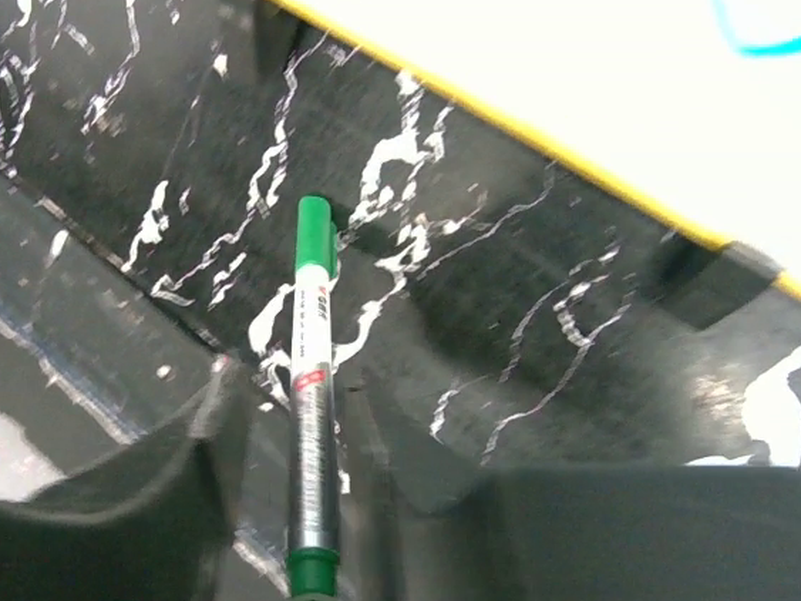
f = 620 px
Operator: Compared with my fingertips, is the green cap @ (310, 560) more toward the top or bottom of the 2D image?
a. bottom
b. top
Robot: a
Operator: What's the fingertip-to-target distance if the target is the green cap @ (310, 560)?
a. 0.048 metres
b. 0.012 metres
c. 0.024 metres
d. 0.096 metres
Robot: a
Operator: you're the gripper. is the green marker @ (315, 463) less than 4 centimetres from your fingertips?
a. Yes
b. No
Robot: a
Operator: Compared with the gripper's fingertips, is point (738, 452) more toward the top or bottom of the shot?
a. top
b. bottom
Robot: b
